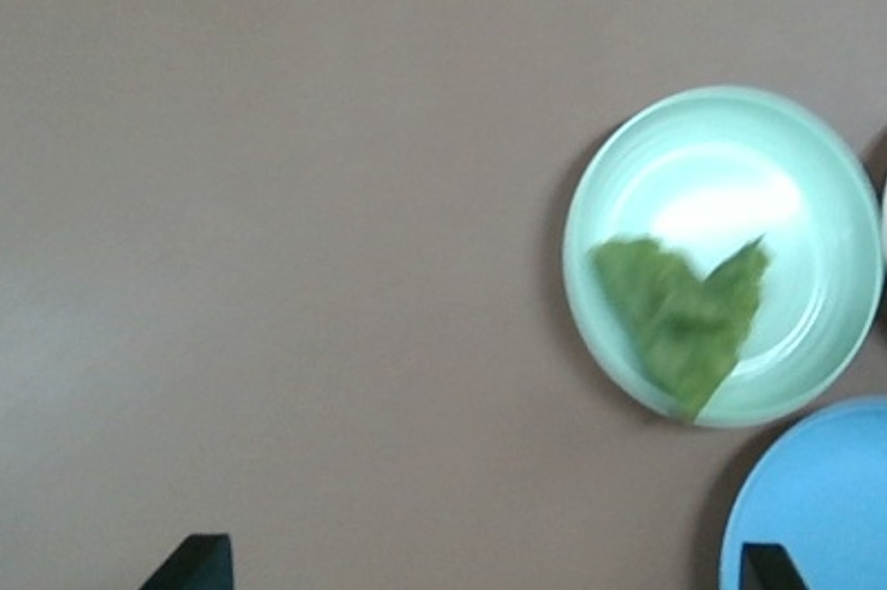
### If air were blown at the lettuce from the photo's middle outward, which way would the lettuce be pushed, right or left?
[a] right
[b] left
a

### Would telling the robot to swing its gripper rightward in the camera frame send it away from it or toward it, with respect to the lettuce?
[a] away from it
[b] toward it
b

